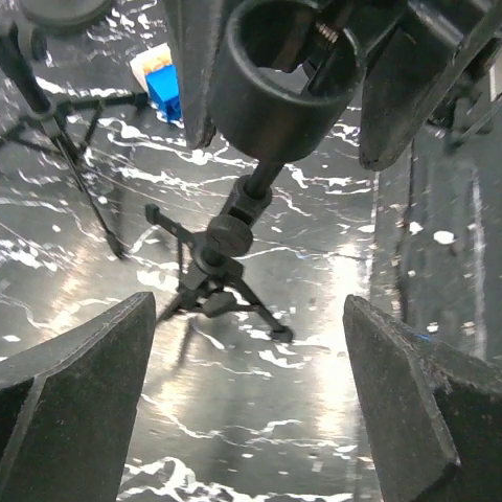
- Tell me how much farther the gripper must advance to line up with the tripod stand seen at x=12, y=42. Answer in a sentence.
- The remaining forward travel before the fingers are even with the tripod stand seen at x=12, y=42 is 18.2 cm.
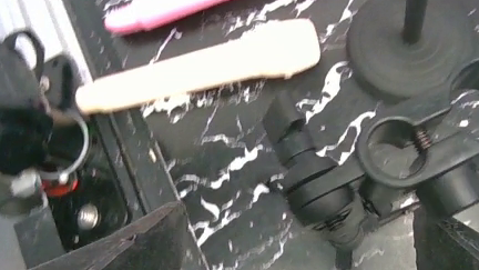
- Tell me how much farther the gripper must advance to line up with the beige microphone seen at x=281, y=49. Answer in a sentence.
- The remaining forward travel before the fingers are even with the beige microphone is 23.3 cm.
